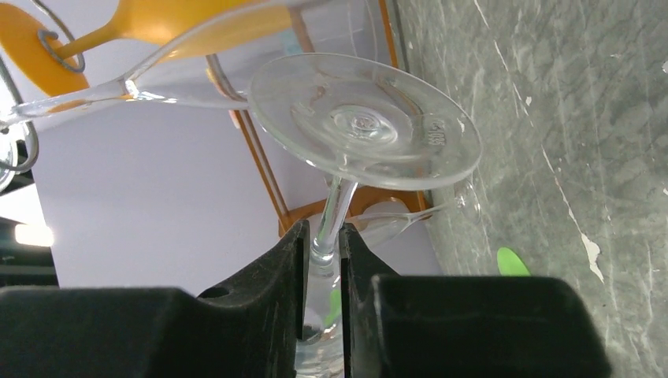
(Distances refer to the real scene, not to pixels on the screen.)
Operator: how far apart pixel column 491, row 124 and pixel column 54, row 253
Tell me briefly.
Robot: My estimate is 0.992 metres.
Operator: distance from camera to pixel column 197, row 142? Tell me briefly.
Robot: Somewhere near 0.836 metres.
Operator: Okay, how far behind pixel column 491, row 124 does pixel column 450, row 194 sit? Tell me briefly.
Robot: Depth difference is 0.188 metres.
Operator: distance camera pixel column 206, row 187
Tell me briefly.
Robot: Close to 0.820 metres.
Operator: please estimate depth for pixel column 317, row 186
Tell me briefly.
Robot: Its depth is about 0.794 metres.
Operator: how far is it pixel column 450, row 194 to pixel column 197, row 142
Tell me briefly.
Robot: Approximately 0.615 metres.
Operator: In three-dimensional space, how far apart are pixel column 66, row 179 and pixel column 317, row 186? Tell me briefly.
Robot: Close to 0.626 metres.
